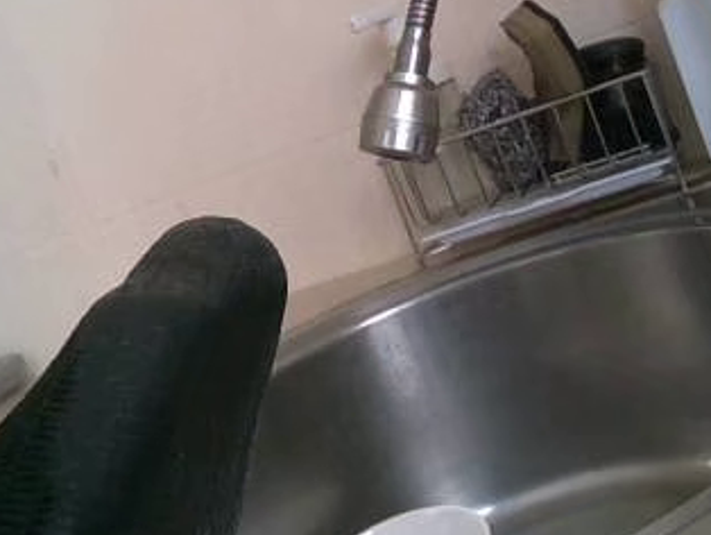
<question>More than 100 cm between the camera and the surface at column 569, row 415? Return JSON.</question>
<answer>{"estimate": false}</answer>
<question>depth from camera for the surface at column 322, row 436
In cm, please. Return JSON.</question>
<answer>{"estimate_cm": 60.1}</answer>
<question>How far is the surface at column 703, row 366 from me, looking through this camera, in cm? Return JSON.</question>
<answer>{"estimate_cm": 52.8}</answer>
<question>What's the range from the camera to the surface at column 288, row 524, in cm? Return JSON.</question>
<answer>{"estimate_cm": 57.6}</answer>
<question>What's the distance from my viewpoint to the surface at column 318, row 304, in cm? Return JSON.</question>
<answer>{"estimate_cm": 69.6}</answer>
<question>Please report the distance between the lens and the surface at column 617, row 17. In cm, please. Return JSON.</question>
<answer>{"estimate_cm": 61.1}</answer>
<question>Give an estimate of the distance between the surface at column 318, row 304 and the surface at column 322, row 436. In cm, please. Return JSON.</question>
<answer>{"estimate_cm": 12.3}</answer>
